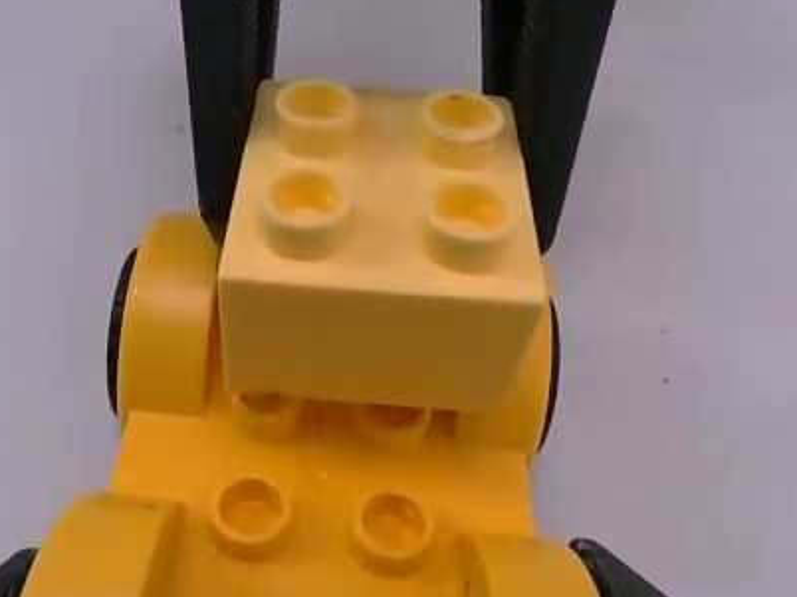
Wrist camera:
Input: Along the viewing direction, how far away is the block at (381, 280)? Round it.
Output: The block at (381, 280) sits 8 cm from the camera.
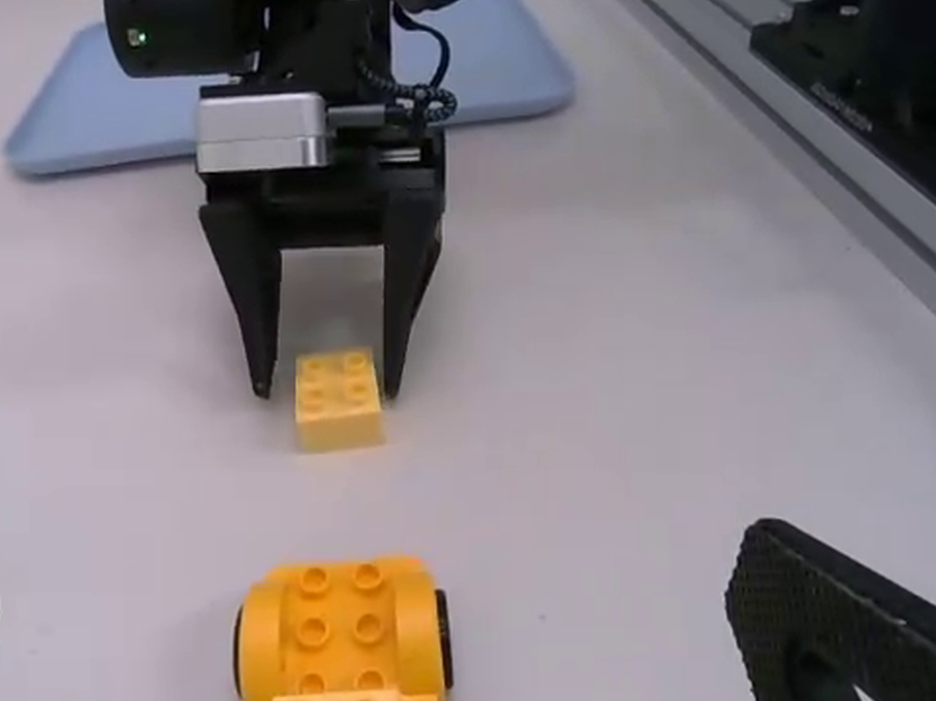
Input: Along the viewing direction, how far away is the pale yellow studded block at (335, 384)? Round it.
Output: The pale yellow studded block at (335, 384) sits 30 cm from the camera.
